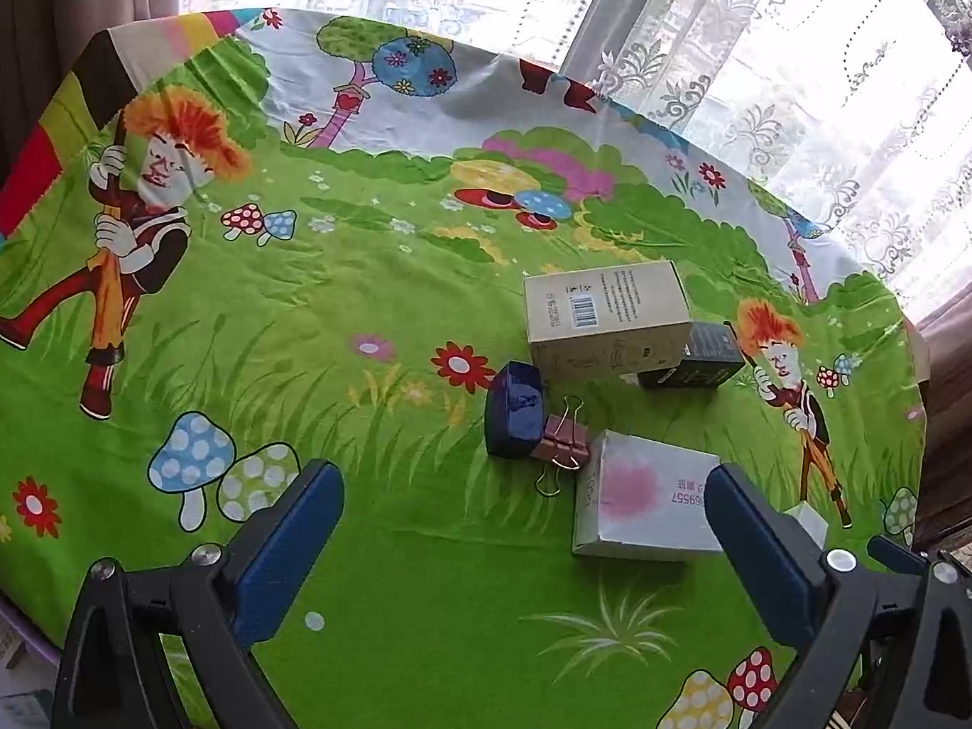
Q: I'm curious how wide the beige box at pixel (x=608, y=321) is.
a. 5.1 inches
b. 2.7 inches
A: b
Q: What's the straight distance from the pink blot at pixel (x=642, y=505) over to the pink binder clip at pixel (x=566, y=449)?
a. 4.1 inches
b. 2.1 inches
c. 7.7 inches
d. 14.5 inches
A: b
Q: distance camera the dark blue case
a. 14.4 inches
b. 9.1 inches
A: b
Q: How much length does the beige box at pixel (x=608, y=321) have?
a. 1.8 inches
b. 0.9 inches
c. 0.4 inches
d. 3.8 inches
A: d
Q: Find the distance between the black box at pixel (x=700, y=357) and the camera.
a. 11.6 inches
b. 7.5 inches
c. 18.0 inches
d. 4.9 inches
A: a
